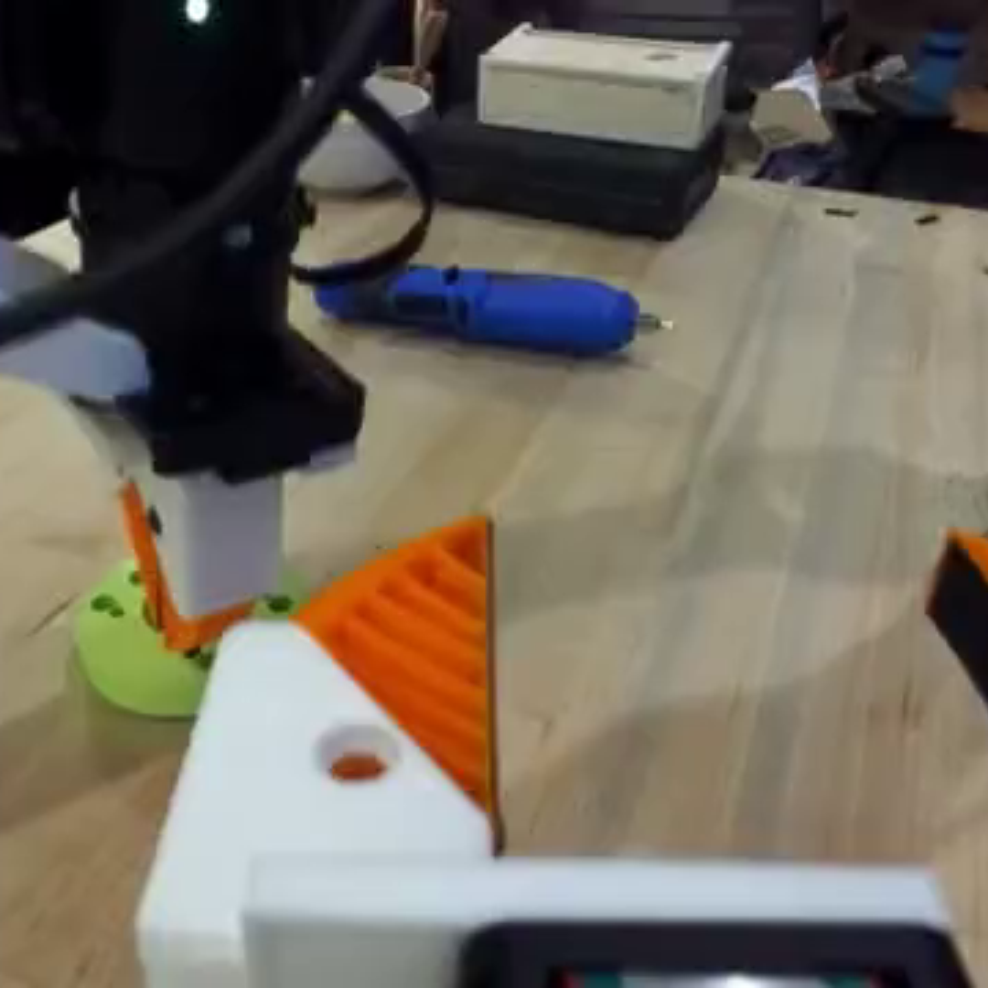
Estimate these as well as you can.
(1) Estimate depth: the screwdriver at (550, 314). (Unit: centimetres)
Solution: Looks like 59.8 cm.
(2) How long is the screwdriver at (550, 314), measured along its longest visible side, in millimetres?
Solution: 230 mm, roughly.
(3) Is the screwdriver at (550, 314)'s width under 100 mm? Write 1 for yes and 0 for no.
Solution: 1
